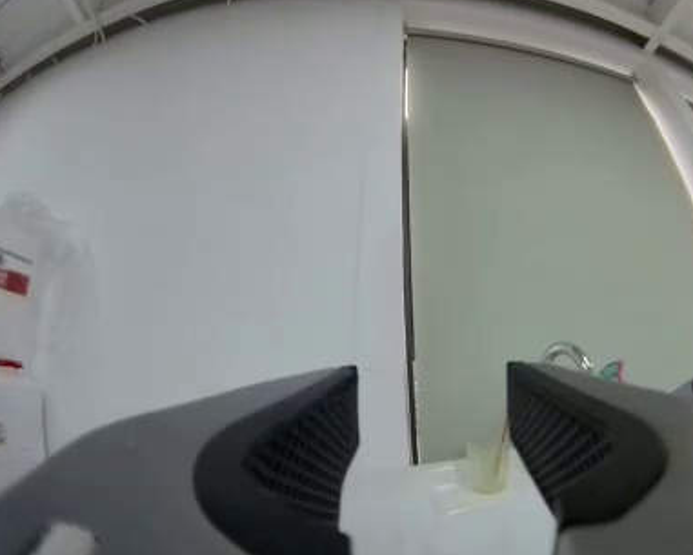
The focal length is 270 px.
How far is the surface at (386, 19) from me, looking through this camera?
89.9 cm.

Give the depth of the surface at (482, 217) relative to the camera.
76.2 cm.

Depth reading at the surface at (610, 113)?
77.9 cm.

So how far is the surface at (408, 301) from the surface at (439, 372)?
20.6 cm.

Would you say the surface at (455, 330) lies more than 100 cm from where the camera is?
Nope.

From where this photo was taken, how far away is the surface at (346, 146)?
70.4 cm.

